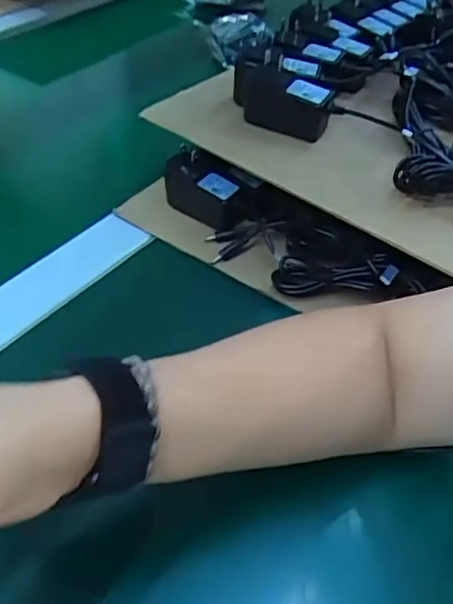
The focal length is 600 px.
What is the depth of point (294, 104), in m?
0.485
